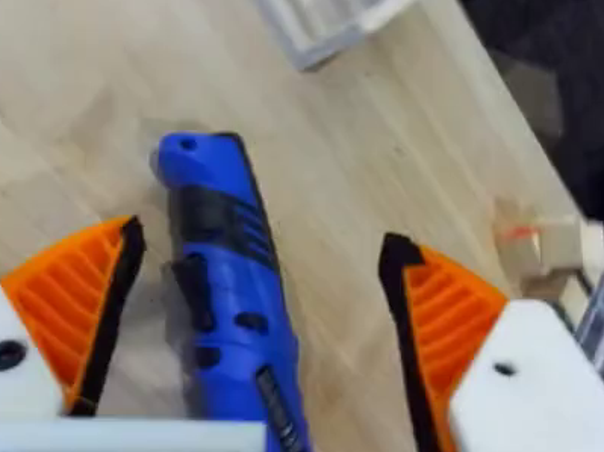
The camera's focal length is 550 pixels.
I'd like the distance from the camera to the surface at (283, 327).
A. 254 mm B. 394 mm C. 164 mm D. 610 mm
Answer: A. 254 mm
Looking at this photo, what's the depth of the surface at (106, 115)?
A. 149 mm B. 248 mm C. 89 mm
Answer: B. 248 mm
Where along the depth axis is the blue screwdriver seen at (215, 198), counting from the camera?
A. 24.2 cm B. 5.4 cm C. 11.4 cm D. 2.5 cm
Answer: A. 24.2 cm
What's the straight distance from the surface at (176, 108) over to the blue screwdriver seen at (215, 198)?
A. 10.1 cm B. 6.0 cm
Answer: B. 6.0 cm
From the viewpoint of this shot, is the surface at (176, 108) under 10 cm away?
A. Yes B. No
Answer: B. No
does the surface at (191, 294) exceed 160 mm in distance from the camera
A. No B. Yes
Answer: B. Yes
